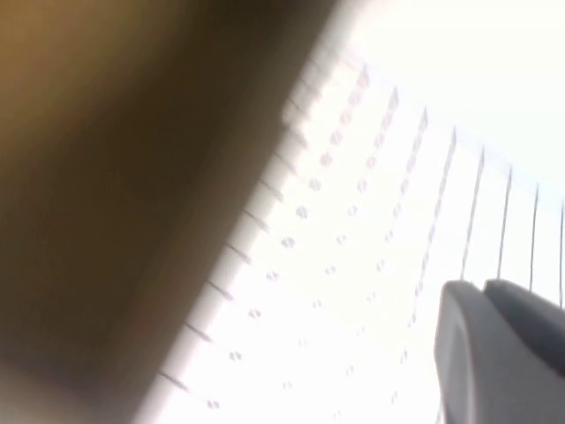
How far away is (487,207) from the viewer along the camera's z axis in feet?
2.050

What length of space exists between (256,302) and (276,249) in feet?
0.179

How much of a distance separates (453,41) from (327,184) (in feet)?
0.711

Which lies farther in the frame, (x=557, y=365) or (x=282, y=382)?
(x=282, y=382)

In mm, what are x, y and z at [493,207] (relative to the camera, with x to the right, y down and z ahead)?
(255, -13, 629)

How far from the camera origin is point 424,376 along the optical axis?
0.469 m

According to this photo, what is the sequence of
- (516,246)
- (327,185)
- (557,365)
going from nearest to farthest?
1. (557,365)
2. (327,185)
3. (516,246)

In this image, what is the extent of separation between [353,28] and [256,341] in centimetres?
37.4

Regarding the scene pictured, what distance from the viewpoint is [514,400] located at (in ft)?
0.236

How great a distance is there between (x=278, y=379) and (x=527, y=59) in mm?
426

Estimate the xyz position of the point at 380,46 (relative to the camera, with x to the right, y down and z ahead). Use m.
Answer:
(0.119, -0.194, 0.607)

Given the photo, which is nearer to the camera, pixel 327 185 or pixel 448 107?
pixel 327 185

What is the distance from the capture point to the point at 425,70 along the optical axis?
2.013 ft

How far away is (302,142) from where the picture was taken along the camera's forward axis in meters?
0.535

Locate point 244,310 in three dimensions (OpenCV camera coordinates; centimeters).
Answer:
(-2.4, 7.3, 42.0)

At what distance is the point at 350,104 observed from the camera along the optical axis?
23.51 inches

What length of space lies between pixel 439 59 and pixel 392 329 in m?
0.312

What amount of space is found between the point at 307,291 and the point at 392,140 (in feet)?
0.773

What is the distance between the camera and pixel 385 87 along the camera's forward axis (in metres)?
0.640

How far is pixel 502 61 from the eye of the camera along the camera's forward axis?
579 millimetres

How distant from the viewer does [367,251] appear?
507mm

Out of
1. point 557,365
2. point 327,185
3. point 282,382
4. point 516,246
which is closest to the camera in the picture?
point 557,365

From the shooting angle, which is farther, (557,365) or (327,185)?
(327,185)
